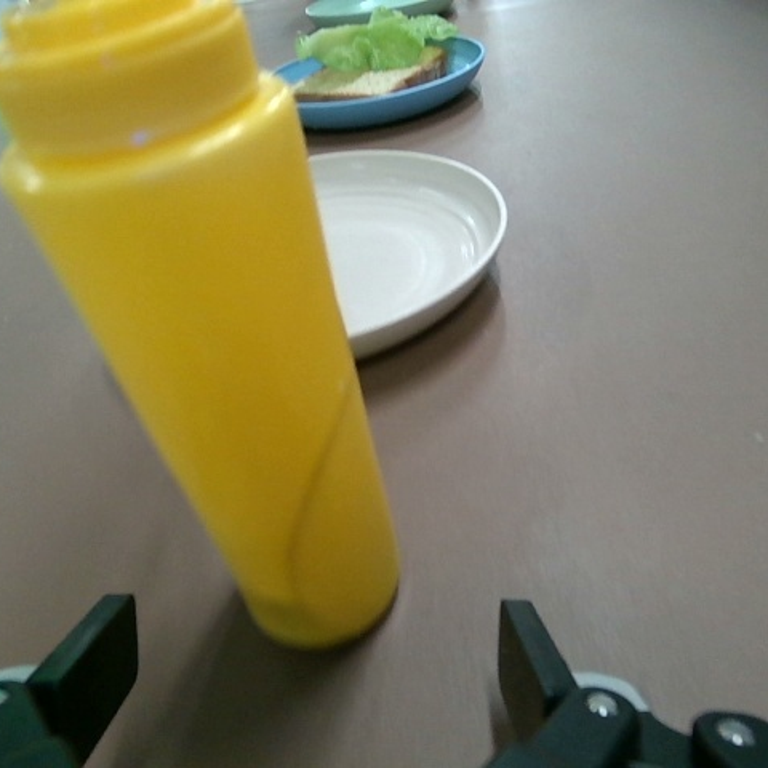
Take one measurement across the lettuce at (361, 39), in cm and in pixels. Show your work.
True span ≈ 14.0 cm
Edge pixels: (296, 43), (455, 34)
Span in the image = √((455 − 296)² + (43 − 34)²) = 159 px
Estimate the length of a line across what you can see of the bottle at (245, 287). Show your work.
True span ≈ 4.2 cm
Edge pixels: (111, 366), (323, 242)
Span in the image = √((323 − 111)² + (366 − 242)²) = 246 px
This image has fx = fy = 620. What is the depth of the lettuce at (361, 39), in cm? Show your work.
Depth = focal length × true span / span in the image = 620 × 14.0 / 159 = 54.6 cm
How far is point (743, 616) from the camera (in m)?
0.155
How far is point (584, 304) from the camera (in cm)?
26.7
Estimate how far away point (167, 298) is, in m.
0.092
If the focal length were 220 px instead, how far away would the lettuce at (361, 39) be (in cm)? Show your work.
Depth = focal length × true span / span in the image = 220 × 14.0 / 159 = 19.4 cm
